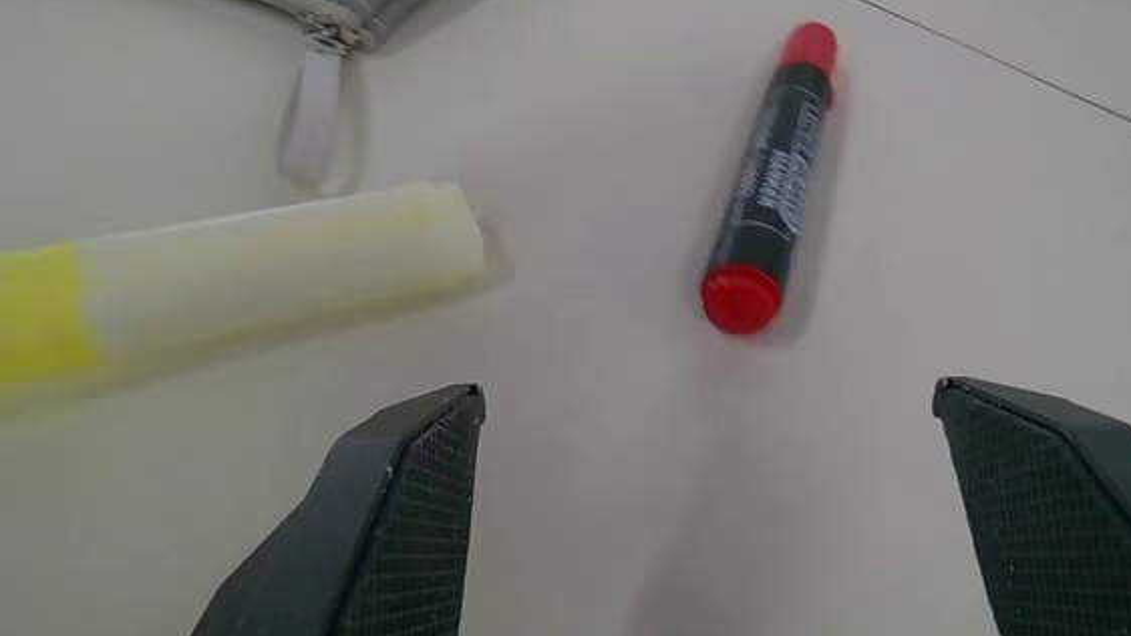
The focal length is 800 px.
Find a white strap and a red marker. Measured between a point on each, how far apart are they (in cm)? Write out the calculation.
White strap: pixel (310, 125), depth ≈ 20.5 cm
Red marker: pixel (745, 284), depth ≈ 17.5 cm
Difference in the image plane ≈ 11.7 cm
Depth difference = 20.5 − 17.5 = 3.0 cm
Straight-line distance = √(difference in the image plane² + depth difference²) = √(11.7² + 3.0²) = 12.1 cm
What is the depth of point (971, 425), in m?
0.093
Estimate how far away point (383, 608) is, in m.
0.065
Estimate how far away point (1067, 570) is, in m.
0.072
